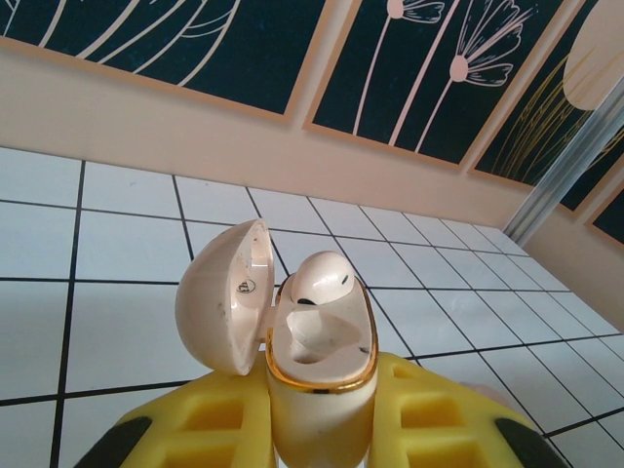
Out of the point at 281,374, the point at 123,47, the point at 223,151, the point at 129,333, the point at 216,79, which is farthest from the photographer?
the point at 223,151

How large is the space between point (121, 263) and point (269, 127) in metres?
0.262

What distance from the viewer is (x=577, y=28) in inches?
23.36

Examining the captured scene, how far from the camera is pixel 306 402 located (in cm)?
6.7

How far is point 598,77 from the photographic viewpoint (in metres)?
0.680

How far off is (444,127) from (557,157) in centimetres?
33.2

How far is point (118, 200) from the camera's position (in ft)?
1.326

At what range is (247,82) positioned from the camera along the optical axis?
0.457m

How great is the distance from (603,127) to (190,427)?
91.6cm

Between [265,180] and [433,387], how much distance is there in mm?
498

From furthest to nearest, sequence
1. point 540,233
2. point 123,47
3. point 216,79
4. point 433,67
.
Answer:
point 540,233 > point 433,67 > point 216,79 > point 123,47

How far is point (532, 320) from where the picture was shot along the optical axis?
21.85 inches

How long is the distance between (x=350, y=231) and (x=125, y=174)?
302 millimetres

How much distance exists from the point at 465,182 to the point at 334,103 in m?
0.335

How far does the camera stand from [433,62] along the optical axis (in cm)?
53.5

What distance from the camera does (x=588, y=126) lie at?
74.2 cm

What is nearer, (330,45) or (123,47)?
(123,47)

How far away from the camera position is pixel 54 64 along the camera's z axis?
0.377 meters

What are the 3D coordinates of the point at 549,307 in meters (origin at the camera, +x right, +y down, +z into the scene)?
(0.384, 0.115, 0.613)

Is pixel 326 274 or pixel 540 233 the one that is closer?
pixel 326 274

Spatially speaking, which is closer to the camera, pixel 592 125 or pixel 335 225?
pixel 335 225

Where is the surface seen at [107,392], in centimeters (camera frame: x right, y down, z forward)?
(-12.8, 9.9, 24.2)

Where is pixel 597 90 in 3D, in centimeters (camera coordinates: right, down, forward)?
(52.5, -26.7, 69.9)
